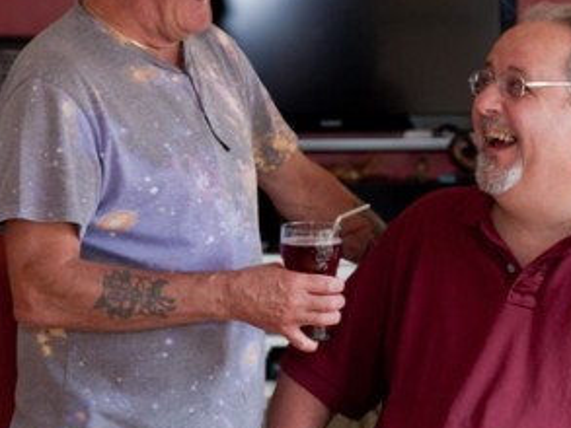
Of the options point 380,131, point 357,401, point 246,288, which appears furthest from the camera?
point 380,131

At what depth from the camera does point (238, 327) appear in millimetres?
2308

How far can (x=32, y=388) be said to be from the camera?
2.27 meters

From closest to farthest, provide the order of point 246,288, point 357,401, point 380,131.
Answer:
point 246,288 < point 357,401 < point 380,131

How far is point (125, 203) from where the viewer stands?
221cm

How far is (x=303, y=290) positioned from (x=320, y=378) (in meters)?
0.39

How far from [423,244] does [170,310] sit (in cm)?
47

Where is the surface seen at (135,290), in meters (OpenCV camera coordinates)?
(-0.18, 0.10, 2.14)

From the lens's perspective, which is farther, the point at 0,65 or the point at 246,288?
the point at 0,65

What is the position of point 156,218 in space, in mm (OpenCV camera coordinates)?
(-164, 6, 2226)

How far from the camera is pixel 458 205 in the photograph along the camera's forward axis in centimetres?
249

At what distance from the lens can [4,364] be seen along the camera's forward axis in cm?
513

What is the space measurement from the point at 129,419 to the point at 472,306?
50 centimetres

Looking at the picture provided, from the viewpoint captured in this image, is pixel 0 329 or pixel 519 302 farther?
pixel 0 329

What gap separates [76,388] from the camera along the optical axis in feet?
7.29

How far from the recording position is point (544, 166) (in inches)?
94.1

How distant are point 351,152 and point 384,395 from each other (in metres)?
2.49

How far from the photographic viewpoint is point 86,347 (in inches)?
87.4

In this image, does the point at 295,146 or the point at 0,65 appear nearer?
the point at 295,146

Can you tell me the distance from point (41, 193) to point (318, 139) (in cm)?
285

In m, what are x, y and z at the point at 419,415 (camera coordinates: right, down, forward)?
(0.18, 0.28, 2.34)

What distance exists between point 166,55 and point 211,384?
0.44 m

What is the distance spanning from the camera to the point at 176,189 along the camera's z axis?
2.23m
